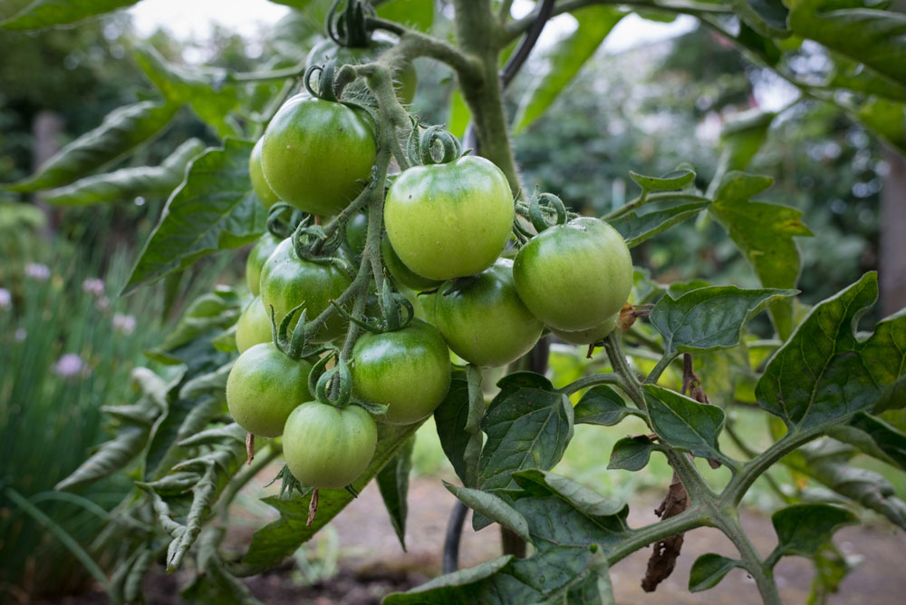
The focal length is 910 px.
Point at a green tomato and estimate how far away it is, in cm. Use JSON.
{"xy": [449, 217], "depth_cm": 33.0}
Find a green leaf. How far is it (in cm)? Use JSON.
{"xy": [329, 508], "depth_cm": 40.9}
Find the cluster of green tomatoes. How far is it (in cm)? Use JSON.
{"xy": [417, 258], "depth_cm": 34.1}
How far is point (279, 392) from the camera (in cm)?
34.4
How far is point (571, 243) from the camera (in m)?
0.346
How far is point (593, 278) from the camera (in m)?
0.344
